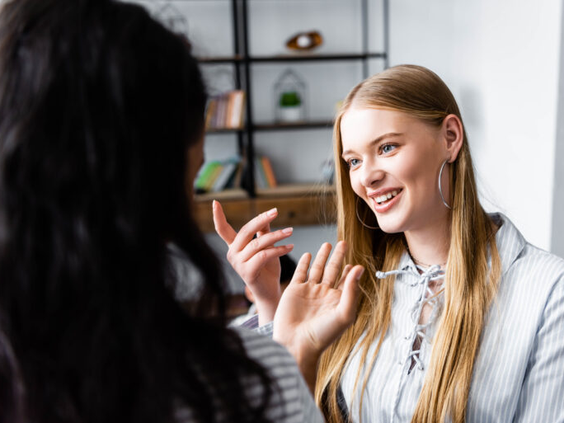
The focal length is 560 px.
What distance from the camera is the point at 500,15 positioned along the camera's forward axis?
3.12 metres

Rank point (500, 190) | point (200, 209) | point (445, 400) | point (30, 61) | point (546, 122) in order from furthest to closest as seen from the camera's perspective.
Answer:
1. point (200, 209)
2. point (500, 190)
3. point (546, 122)
4. point (445, 400)
5. point (30, 61)

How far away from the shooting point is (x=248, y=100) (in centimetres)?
388

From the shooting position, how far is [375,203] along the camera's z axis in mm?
1310

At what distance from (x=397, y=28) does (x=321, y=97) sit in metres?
0.74

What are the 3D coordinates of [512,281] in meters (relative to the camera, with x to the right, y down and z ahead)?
(0.50, 0.15, 1.20)

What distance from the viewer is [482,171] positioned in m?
3.49

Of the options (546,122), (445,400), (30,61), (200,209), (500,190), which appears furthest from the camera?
(200,209)

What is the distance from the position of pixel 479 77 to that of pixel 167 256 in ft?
10.6

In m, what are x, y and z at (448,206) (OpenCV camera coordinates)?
(0.39, -0.01, 1.29)

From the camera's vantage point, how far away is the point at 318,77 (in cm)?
414

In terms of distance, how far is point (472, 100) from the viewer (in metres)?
3.54

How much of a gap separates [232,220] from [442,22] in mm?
2019

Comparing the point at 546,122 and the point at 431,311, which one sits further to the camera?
the point at 546,122

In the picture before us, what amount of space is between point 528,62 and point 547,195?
697 mm

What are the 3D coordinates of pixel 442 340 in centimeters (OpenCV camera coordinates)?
(34, 28, 119)

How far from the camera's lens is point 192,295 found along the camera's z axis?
26.8 inches

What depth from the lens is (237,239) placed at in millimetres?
1176

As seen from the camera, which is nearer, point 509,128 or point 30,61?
point 30,61

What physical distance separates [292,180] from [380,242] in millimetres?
2836

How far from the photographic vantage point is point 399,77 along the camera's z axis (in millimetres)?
1261

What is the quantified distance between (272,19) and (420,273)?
3108 millimetres

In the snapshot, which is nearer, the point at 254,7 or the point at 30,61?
the point at 30,61
